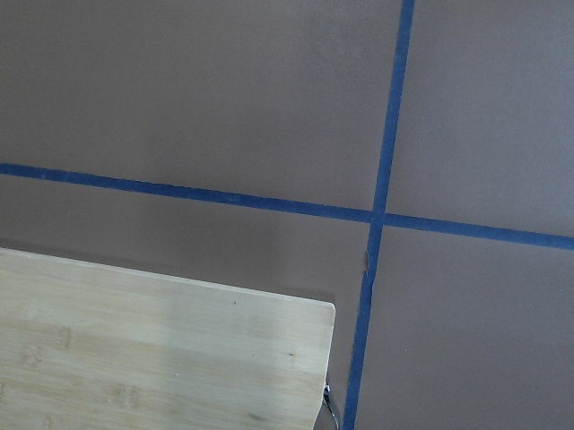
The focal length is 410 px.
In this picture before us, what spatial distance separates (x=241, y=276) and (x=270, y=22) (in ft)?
0.700

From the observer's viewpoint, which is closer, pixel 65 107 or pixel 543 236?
pixel 543 236

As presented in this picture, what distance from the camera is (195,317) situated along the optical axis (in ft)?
1.099

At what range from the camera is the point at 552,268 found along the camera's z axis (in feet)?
1.091

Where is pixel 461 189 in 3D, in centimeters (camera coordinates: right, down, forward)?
(14.0, -2.0, 33.6)

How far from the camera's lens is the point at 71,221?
1.167ft

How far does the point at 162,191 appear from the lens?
0.351m

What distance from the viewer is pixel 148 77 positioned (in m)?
0.352

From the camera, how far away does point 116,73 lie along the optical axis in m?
0.354

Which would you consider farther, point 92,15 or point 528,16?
point 92,15

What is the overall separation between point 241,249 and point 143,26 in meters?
0.208

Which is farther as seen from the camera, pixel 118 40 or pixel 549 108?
pixel 118 40

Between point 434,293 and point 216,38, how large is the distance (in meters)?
0.279

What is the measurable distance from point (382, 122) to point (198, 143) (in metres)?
0.154

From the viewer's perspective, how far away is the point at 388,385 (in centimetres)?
34.0

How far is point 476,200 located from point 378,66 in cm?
13.5

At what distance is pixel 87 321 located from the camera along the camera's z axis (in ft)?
1.114

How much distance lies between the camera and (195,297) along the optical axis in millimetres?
336

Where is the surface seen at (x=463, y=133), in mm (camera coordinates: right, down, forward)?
(142, -65, 336)

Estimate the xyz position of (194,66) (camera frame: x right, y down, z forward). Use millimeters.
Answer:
(-79, -124, 350)

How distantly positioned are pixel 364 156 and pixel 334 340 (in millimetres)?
154
